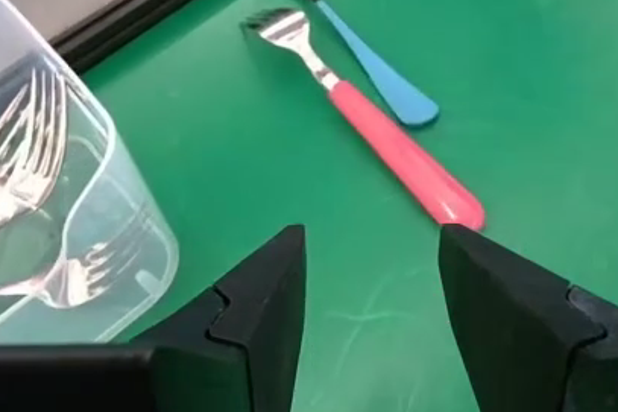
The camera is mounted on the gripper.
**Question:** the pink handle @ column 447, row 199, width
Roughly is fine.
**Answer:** 17mm

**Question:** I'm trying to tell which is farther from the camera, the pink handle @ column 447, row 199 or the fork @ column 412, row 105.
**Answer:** the fork

